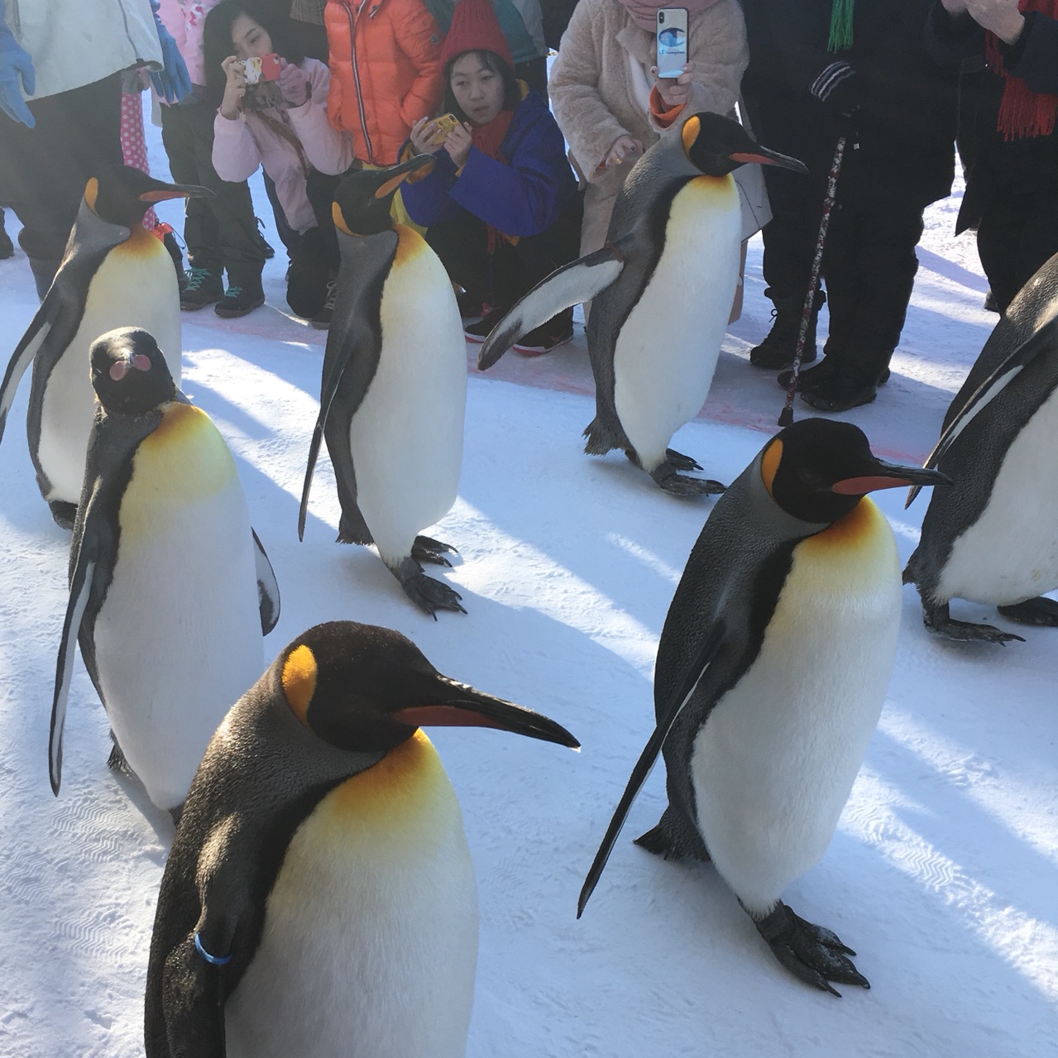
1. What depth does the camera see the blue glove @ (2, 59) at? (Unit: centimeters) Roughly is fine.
331 cm
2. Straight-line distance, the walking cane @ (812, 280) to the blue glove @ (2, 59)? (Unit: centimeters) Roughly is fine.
193 cm
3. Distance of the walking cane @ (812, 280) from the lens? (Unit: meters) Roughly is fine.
3.54 m
